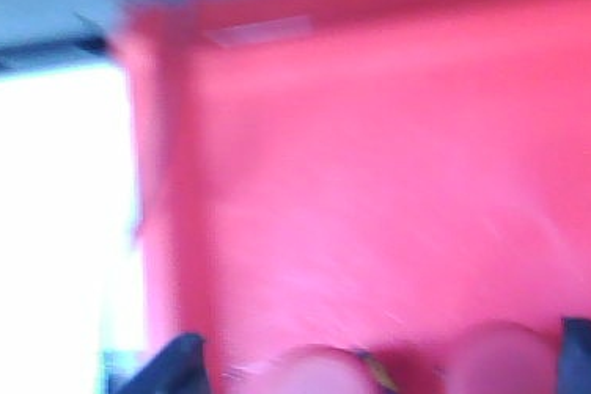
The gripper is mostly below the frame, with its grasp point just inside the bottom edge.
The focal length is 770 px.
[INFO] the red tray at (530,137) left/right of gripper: Right.
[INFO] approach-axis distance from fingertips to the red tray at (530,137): 21.6 cm.
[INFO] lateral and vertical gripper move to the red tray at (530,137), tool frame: Right 6.4 cm, then down 2.9 cm.
